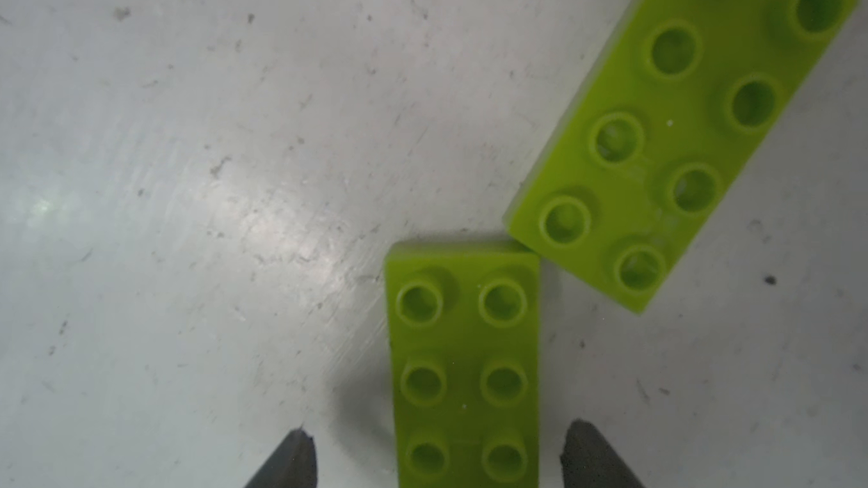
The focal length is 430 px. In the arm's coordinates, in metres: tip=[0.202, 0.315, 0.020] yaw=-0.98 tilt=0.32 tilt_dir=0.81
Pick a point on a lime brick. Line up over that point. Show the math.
Lime brick: at (465, 393)
Spot straight below the gripper: (415, 442)
Offset right in the picture ≈ 0.011 m
Offset up in the picture ≈ 0.014 m
Picture right, in the arm's axes = (cos(yaw), sin(yaw)) = (cos(-0.98), sin(-0.98)) = (0.557, -0.830)
Picture up, in the arm's axes = (-sin(yaw), cos(yaw)) = (0.830, 0.557)
Move = offset right * picture right + offset up * picture up = 0.011 * (0.557, -0.830) + 0.014 * (0.830, 0.557) = (0.018, -0.001) m
New position = tip + move = (0.202, 0.315) + (0.018, -0.001) = (0.220, 0.314) m
Distance to move = sqrt(0.018^2 + (-0.001)^2) = 0.018 m
Already lined up (within 0.02 m)? 0.018 < 0.02, so yes
